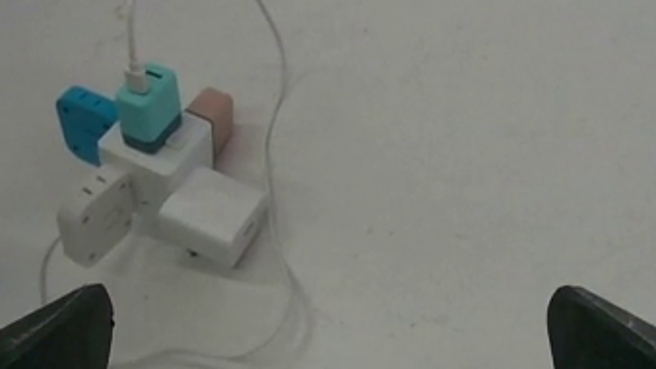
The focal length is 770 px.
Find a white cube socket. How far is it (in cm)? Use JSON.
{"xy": [210, 218], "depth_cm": 50.5}
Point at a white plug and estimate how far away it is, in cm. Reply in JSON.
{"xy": [94, 218], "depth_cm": 49.2}
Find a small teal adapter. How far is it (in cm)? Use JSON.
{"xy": [150, 113], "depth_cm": 48.5}
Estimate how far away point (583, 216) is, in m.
0.467
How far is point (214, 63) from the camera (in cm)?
65.3
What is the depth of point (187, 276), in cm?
54.6
